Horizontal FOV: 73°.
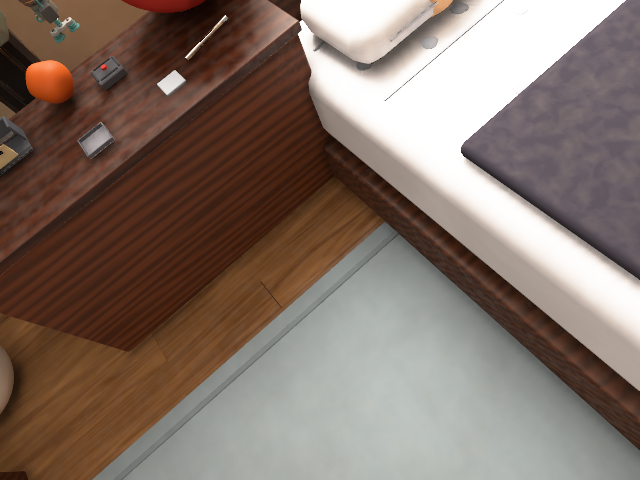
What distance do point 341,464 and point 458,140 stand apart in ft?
3.45

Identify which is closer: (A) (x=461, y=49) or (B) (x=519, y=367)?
(A) (x=461, y=49)

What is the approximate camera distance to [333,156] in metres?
1.66

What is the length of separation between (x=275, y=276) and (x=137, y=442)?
31.03 inches

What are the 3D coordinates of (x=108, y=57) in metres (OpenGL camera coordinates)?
(-0.656, 0.566, -1.350)

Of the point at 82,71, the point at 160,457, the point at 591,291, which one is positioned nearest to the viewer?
the point at 591,291

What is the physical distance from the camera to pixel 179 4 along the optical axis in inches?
49.01

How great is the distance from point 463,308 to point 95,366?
147.9 cm

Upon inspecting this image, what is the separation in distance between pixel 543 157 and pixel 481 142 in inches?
5.65

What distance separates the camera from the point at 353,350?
153.3 cm

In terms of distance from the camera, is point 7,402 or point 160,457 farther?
point 7,402

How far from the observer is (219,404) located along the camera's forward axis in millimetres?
1579

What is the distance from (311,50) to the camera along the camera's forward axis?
143.3 cm

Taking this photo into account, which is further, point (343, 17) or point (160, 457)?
point (160, 457)

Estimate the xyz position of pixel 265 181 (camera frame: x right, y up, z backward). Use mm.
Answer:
(-202, 217, -1617)

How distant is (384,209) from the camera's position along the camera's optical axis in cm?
159.4

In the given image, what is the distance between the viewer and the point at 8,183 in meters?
1.28

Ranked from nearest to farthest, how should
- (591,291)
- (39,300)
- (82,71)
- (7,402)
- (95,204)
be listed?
(591,291) < (95,204) < (39,300) < (82,71) < (7,402)

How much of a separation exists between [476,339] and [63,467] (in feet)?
5.23

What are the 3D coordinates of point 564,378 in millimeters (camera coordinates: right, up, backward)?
(727, -412, -1294)

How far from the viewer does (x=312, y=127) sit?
158.5 cm

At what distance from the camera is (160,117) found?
1225 mm

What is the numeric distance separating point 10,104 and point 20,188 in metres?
0.75
